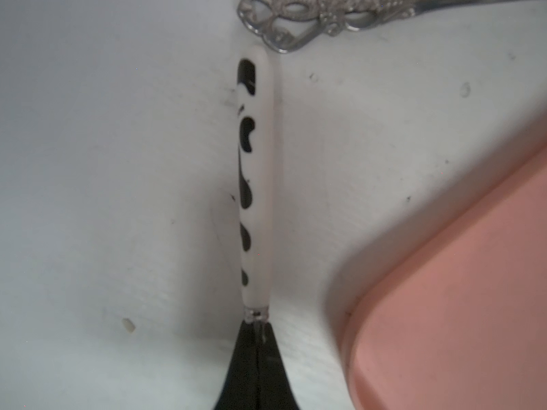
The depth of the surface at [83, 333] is 88 mm.
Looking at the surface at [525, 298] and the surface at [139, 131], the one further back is the surface at [525, 298].
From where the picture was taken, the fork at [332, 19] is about 87 mm away.
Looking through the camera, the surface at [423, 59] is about 93 mm away.
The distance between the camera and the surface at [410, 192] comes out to 99 mm.
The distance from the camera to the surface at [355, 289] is 102 mm.
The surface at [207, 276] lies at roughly 93 mm from the camera.
